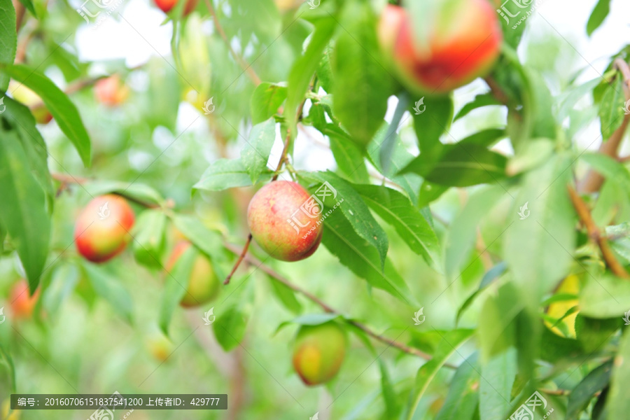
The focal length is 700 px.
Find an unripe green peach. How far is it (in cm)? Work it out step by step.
Pixel: (285, 220)
Edges: (264, 186), (306, 257)
Size in the image = sqrt((306 - 264)**2 + (257 - 186)**2) = 82 px
True size ~ 5.1 cm
Depth = focal length * true size / size in the image = 700 * 5.1 / 82 = 43.5 cm
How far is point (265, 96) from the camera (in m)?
0.453
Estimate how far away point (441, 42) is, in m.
0.293
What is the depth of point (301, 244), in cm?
43.2
